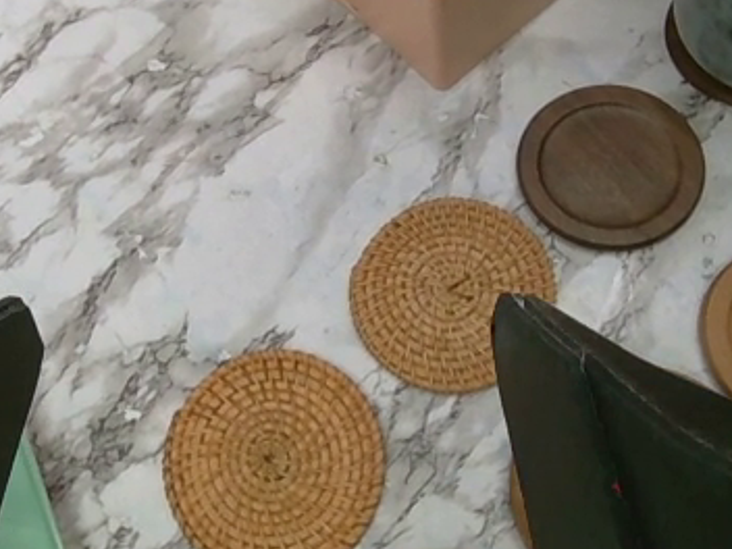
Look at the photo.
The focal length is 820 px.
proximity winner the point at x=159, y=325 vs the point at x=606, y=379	point at x=606, y=379
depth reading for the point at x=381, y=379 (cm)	40.2
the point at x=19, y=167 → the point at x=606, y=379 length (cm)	43.5
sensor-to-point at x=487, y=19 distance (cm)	41.4
